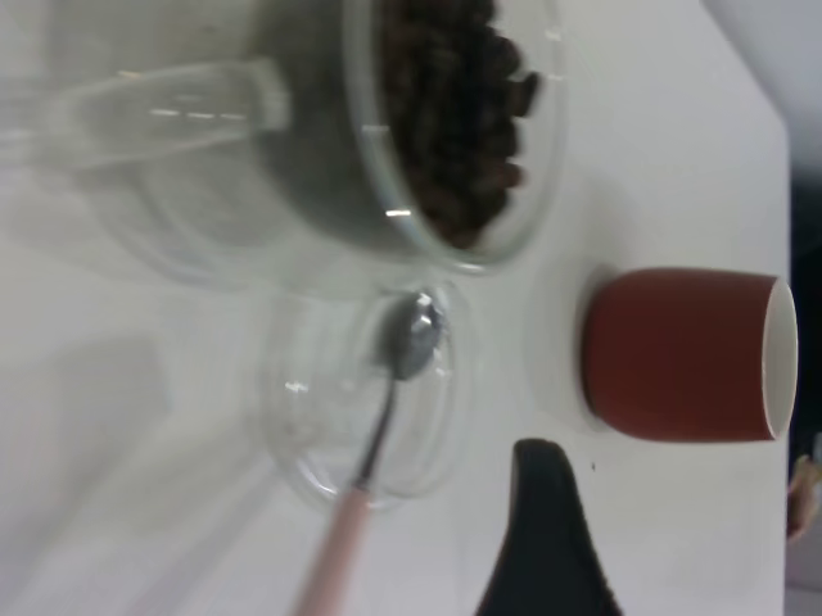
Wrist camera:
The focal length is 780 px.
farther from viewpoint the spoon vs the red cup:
The red cup
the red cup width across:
11.3 centimetres
